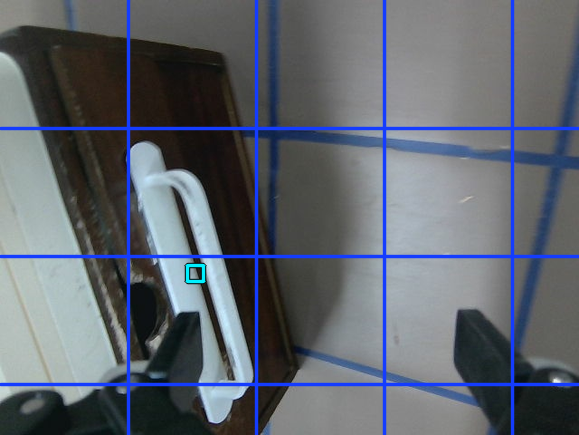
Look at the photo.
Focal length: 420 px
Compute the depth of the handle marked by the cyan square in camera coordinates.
29.7 cm

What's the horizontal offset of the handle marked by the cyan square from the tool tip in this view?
left 8.6 cm

